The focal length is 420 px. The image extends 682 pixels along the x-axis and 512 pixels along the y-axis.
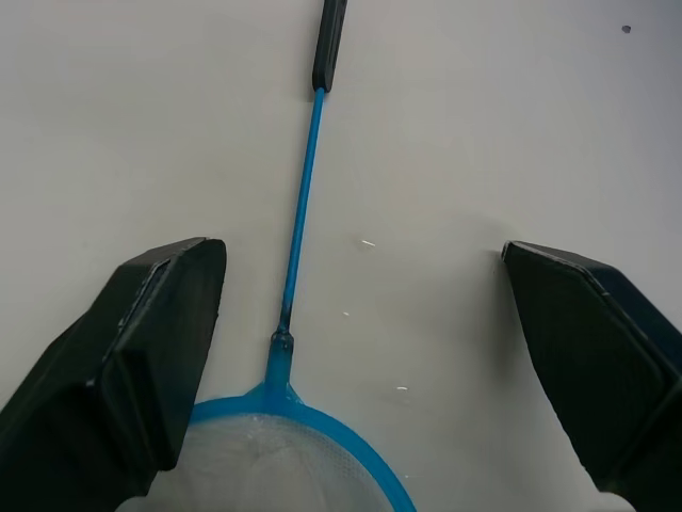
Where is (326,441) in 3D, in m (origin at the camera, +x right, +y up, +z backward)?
(-0.003, -0.039, -0.087)

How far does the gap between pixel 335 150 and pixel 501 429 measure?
77mm

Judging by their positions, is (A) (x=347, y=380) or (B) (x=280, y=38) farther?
(B) (x=280, y=38)

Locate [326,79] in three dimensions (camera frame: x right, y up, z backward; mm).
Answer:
(-4, 47, -111)

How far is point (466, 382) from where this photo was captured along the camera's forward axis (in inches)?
3.69

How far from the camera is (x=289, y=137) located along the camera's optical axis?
11.0 cm

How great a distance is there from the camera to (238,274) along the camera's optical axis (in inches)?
3.95

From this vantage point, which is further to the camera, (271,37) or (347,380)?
(271,37)

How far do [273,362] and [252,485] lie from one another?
2.5cm

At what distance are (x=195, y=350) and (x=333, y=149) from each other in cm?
6.1

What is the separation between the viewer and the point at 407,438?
9.0 cm

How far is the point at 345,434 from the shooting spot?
8.8cm

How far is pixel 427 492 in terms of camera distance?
0.281 ft

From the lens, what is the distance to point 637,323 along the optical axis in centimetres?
6.1

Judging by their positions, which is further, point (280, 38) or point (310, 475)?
point (280, 38)

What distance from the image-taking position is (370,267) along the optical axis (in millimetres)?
102

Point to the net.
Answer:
(293,428)

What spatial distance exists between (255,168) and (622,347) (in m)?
0.087
